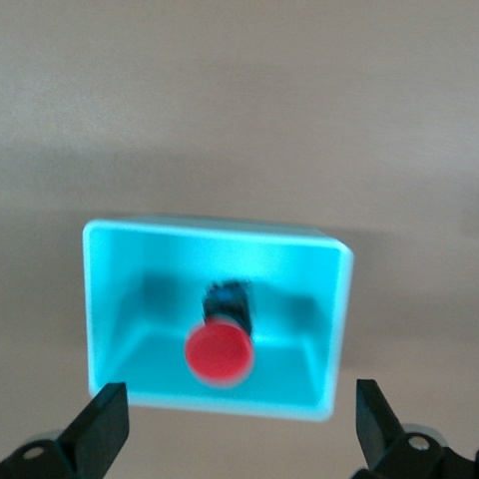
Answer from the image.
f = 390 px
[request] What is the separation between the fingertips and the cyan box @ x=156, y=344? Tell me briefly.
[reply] 0.140 m in a straight line.
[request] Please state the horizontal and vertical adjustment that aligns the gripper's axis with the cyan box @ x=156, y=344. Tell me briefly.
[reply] You'd move 0.073 m to the left and 0.023 m down.
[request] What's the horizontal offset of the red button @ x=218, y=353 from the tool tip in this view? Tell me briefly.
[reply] 0.018 m to the left or so.
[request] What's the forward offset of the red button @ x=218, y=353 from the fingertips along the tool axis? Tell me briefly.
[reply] Still 0.050 m.
